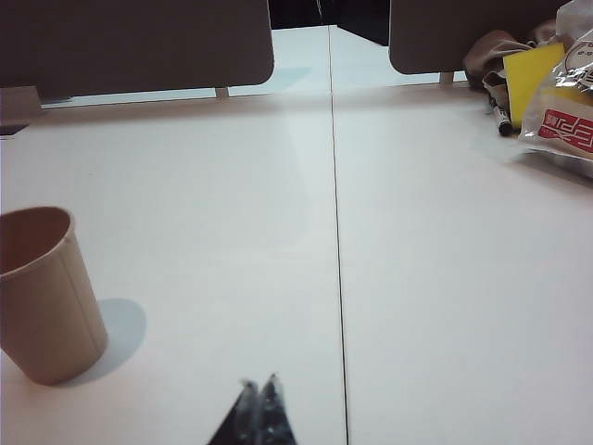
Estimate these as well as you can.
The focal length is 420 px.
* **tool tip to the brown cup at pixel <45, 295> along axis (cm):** 11.2
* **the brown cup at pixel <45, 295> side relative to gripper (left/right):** left
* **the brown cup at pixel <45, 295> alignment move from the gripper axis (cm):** left by 13.4, down by 7.4
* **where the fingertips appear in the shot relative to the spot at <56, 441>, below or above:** above
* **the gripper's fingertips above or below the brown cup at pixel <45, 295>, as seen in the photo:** below
